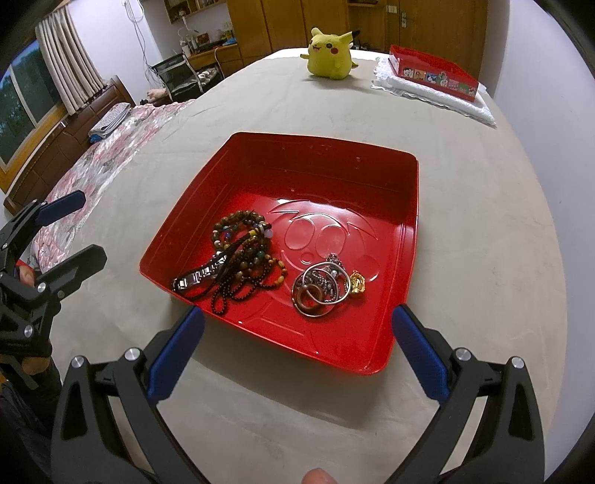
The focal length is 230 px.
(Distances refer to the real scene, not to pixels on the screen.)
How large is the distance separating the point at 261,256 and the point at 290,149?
0.483 ft

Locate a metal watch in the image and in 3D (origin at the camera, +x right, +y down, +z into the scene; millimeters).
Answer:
(196, 277), at (-121, 40, 252)

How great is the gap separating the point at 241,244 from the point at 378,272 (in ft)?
0.52

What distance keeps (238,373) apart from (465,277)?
26.9cm

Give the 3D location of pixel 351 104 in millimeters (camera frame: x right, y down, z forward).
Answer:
(116, -305, 421)

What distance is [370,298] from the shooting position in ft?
0.72

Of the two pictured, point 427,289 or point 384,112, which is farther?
point 384,112

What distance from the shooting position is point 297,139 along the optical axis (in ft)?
0.88

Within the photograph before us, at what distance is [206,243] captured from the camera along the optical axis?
28.1 centimetres

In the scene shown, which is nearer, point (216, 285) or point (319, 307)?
point (319, 307)

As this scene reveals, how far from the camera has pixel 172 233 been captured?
0.778 feet

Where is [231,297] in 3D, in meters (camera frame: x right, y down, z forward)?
(-0.074, 0.058, 0.240)

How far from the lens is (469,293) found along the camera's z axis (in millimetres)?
202

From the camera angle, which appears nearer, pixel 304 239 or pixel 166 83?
pixel 304 239

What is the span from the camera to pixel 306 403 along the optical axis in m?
0.17

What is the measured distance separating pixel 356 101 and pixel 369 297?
1.400ft

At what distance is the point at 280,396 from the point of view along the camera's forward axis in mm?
181

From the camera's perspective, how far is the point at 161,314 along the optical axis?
0.780 feet
